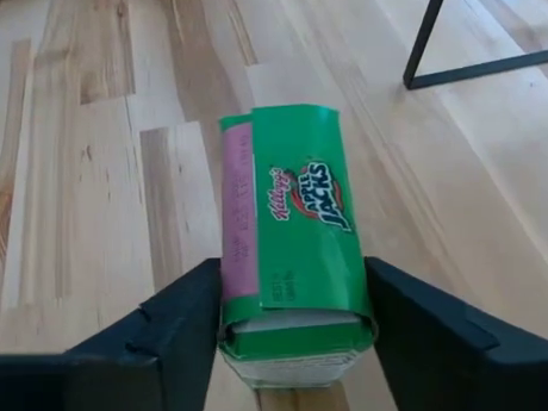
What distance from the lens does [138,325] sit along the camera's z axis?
6.6 cm

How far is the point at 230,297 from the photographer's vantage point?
92 millimetres

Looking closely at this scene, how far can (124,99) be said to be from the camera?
0.974 feet

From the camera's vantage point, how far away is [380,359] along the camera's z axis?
9.4cm

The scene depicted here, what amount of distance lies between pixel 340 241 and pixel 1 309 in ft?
0.705

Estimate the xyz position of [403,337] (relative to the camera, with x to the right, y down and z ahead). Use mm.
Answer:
(27, 28, 81)

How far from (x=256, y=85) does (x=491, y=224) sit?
0.192 meters

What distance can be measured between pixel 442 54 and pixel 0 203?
35.1 centimetres

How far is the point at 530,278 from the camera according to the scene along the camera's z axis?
22.2 cm

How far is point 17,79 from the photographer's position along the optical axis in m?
0.311

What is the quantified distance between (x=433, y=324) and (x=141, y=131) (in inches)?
10.12

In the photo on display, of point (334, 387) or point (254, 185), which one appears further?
point (334, 387)

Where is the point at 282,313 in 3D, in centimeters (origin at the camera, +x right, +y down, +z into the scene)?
(0.2, 2.5, 8.9)

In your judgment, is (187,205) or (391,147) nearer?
(187,205)

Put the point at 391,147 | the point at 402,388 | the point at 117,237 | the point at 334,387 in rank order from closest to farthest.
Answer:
the point at 402,388
the point at 334,387
the point at 117,237
the point at 391,147

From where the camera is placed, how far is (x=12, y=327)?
20.8cm

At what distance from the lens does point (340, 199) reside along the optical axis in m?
0.104

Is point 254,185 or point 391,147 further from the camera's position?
point 391,147

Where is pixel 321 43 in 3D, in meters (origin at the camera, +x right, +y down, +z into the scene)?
(0.039, -0.137, 0.328)

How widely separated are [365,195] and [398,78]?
11.5 centimetres

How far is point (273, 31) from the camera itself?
0.337m

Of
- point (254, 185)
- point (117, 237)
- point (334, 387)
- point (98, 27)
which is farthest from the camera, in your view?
point (98, 27)
